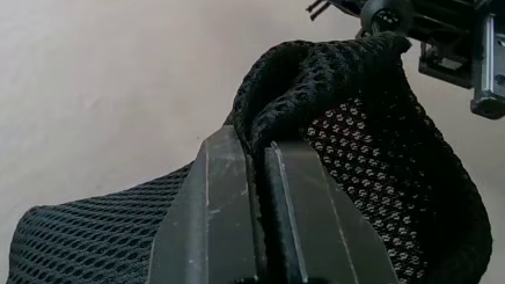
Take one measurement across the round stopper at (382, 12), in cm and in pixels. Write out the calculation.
True size ≈ 2.0 cm
Opposite edges: (361, 11), (413, 14)
Apparent size = √((413 - 361)² + (14 - 11)²) = 52 px
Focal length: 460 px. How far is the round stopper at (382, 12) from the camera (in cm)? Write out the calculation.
Depth = focal length × true size / apparent size = 460 × 2.0 / 52 = 17.7 cm
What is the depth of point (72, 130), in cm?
19.9
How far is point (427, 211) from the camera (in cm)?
11.5
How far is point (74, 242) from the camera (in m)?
0.126
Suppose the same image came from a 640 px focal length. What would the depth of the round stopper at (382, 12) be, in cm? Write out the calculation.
Depth = focal length × true size / apparent size = 640 × 2.0 / 52 = 24.6 cm
